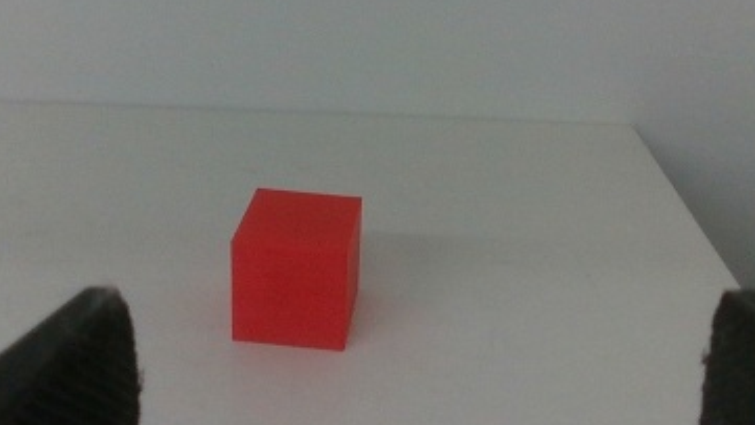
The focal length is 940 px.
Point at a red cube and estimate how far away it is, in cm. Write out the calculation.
Location: (298, 269)
Endpoints: (287, 347), (301, 191)
Span in pixels = sqrt((301 - 287)**2 + (347 - 191)**2) = 157 px
Actual span ~ 7.0 cm
Distance = focal length * actual span / span in pixels = 940 * 7.0 / 157 = 41.9 cm
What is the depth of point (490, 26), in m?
0.649
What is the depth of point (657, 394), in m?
0.410
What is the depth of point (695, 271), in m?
0.505
